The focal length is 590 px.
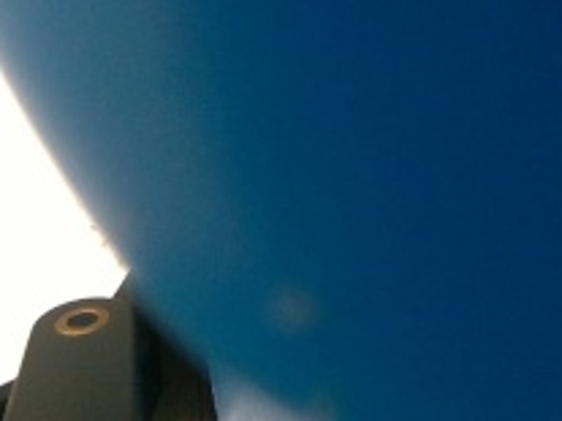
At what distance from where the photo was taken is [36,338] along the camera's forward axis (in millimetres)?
74

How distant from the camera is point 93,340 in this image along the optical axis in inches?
2.91

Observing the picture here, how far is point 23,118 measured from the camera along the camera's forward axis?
0.26 m

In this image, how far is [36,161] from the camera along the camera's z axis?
244mm

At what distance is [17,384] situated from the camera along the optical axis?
0.07 metres

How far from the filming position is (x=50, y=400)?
0.06 meters

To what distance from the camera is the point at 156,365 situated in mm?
83

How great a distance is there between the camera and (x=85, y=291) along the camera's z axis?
0.687ft

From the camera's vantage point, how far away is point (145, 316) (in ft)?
0.28
